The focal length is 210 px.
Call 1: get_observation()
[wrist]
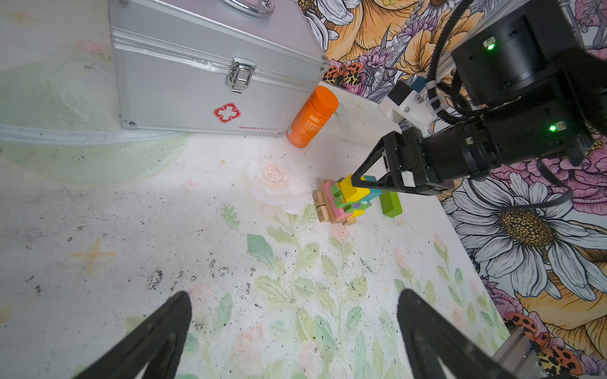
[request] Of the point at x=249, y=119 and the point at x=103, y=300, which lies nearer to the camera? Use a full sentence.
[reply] Of the point at x=103, y=300 and the point at x=249, y=119, the one nearer the lens is the point at x=103, y=300.
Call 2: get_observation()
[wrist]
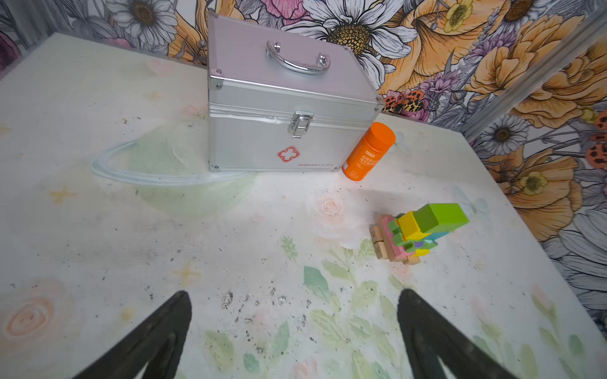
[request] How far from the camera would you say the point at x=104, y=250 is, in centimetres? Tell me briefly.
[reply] The point at x=104, y=250 is at a depth of 25.4cm.
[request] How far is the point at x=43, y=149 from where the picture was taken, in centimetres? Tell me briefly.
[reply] The point at x=43, y=149 sits 29.4cm from the camera.
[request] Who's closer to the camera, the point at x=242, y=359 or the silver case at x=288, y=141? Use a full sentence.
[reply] Of the point at x=242, y=359 and the silver case at x=288, y=141, the one in front from the camera's view is the point at x=242, y=359.
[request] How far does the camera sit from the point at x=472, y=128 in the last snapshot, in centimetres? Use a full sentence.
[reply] The point at x=472, y=128 in the last snapshot lies at roughly 76.0cm from the camera.
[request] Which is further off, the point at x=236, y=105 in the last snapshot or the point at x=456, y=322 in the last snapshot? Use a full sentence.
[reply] Looking at the point at x=236, y=105 in the last snapshot and the point at x=456, y=322 in the last snapshot, the one further back is the point at x=456, y=322 in the last snapshot.
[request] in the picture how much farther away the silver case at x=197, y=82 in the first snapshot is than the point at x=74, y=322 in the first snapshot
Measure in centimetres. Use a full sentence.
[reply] The silver case at x=197, y=82 in the first snapshot is farther from the camera than the point at x=74, y=322 in the first snapshot by 7.7cm.
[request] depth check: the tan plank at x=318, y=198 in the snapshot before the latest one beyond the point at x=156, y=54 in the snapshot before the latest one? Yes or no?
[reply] Yes
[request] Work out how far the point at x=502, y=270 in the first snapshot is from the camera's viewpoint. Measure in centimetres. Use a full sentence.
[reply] Seen from the camera, the point at x=502, y=270 in the first snapshot lies at a depth of 59.5cm.
